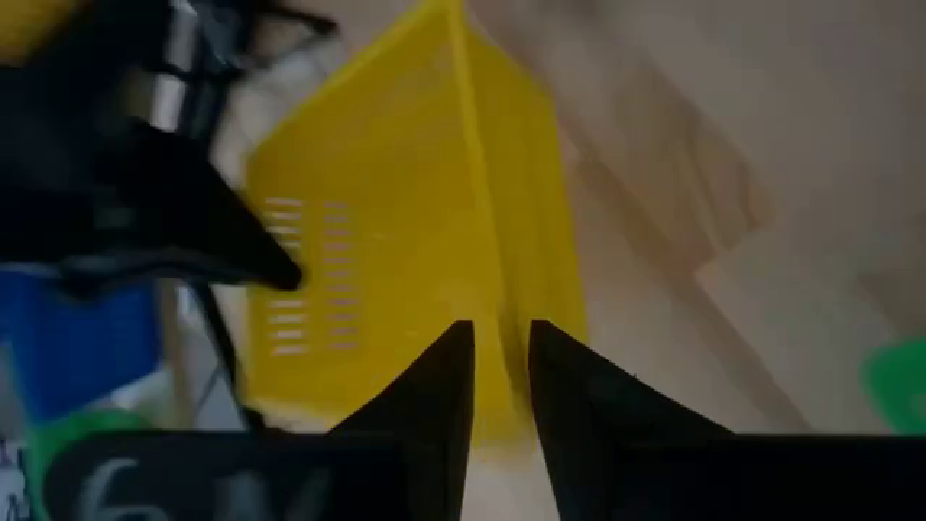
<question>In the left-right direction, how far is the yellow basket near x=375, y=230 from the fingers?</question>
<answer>It's 0.055 m to the left.</answer>
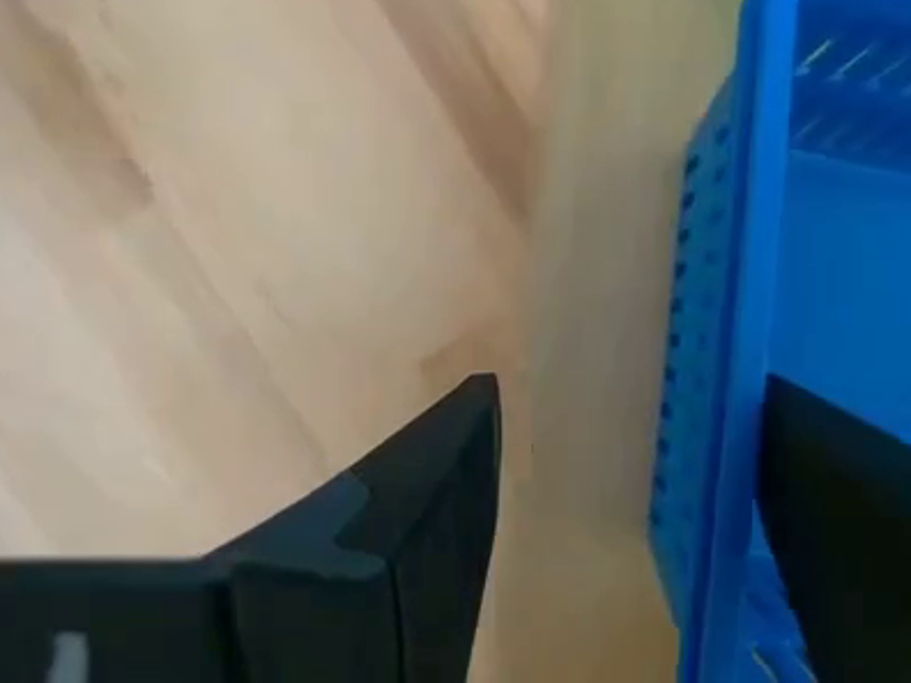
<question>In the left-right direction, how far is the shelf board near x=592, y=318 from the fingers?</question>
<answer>It's 0.004 m to the left.</answer>
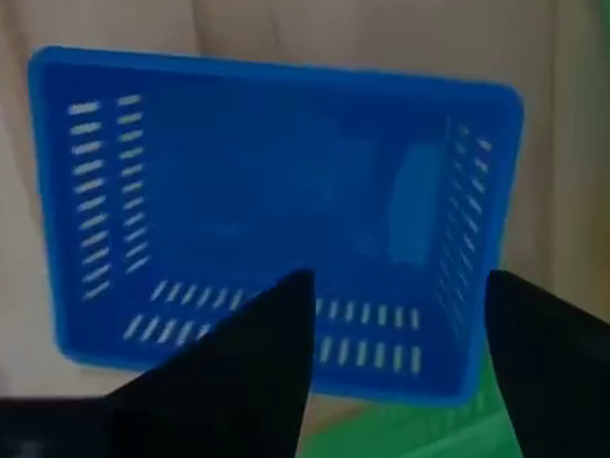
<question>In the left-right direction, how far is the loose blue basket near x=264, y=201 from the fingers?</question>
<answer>It's 0.050 m to the left.</answer>
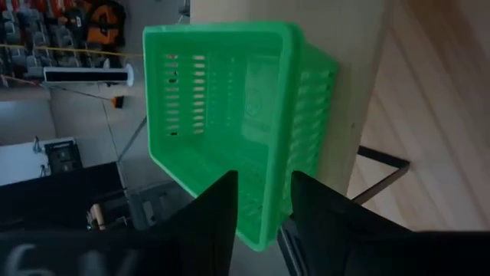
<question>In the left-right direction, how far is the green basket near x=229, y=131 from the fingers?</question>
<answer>It's 0.026 m to the left.</answer>
